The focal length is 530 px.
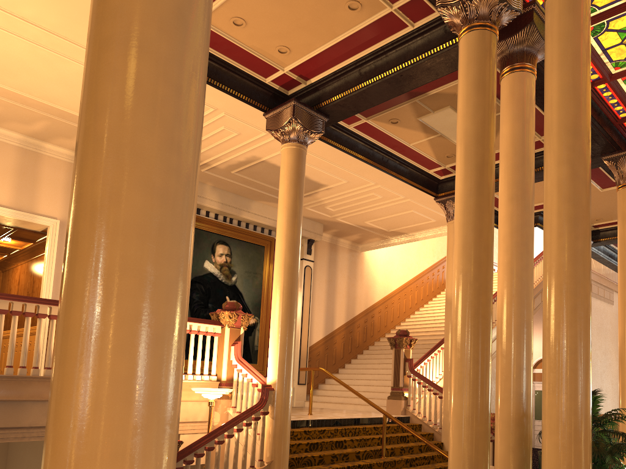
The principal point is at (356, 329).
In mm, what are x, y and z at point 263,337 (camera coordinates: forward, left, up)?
(12825, 2210, -200)

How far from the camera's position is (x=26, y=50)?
6.94m

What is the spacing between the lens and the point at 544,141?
429 centimetres

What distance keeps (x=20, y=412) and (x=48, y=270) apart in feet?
15.1

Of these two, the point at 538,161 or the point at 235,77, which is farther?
the point at 538,161

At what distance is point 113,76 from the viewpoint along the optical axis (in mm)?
1473

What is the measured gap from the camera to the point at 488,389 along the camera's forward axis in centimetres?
450

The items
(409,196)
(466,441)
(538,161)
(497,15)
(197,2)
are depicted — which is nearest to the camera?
(197,2)

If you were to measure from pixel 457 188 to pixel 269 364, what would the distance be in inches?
138

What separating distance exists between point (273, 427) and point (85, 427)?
5.63 metres

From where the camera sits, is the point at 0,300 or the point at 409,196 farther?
the point at 409,196

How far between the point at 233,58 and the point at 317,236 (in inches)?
282

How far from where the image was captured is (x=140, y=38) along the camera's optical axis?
4.89 feet

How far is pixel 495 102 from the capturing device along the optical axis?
4.81m

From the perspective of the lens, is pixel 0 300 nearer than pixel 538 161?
Yes

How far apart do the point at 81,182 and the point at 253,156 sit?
29.6ft

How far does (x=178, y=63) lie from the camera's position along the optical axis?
1.55 m

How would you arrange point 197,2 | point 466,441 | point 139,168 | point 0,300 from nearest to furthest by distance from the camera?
point 139,168
point 197,2
point 466,441
point 0,300

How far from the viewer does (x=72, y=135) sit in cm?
933

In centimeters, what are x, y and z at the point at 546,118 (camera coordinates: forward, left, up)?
(427, -152, 169)

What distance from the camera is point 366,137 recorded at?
28.7ft

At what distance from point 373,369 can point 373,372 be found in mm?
102

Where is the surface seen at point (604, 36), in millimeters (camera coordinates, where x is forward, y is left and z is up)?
(6121, -2833, 3368)
